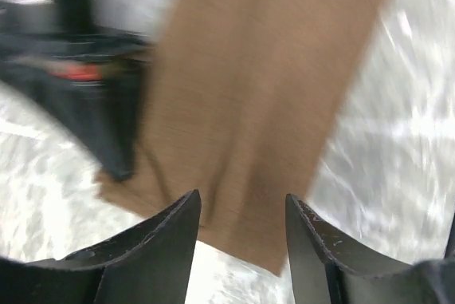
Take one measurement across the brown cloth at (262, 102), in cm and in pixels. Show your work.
Physical span ≈ 14.9 cm
Edge pixels: (153, 60), (332, 129)
Apparent span = √((332 - 153)² + (129 - 60)²) = 192 px
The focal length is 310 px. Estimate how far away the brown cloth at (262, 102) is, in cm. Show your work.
Distance from the camera = focal length × physical span / apparent span = 310 × 14.9 / 192 = 24.1 cm
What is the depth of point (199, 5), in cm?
24.5
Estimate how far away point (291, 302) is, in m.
0.235
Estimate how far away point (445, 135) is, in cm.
24.2
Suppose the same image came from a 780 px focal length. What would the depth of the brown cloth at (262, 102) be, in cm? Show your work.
Distance from the camera = focal length × physical span / apparent span = 780 × 14.9 / 192 = 60.5 cm
